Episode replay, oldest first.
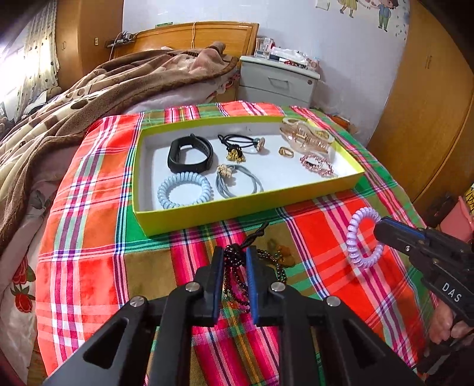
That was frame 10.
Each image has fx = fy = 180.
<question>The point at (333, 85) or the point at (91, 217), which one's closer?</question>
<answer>the point at (91, 217)</answer>
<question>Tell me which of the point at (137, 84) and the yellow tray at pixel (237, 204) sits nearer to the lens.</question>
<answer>the yellow tray at pixel (237, 204)</answer>
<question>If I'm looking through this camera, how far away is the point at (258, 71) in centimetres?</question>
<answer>approx. 71.9 cm</answer>
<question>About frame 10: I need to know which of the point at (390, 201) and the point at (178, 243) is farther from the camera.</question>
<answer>the point at (390, 201)</answer>
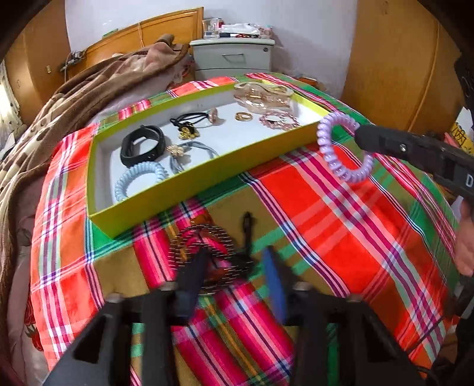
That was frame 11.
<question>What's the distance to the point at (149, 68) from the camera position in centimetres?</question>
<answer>approx. 53.1 cm</answer>
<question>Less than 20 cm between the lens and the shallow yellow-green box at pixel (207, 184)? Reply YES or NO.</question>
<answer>YES</answer>
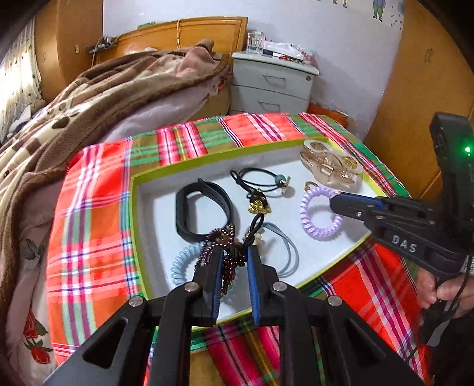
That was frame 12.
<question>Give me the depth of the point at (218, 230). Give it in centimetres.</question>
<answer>approx. 14.4 cm</answer>
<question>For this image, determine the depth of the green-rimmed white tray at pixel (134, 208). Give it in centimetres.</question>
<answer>approx. 14.7 cm</answer>
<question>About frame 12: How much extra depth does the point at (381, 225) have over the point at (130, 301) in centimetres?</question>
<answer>approx. 3.6 cm</answer>
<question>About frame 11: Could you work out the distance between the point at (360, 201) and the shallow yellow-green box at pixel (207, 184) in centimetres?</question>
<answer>approx. 15.0 cm</answer>
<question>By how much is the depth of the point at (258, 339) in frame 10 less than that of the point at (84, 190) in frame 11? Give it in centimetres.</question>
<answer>5.6 cm</answer>
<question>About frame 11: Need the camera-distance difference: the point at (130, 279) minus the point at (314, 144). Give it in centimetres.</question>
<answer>approx. -8.8 cm</answer>
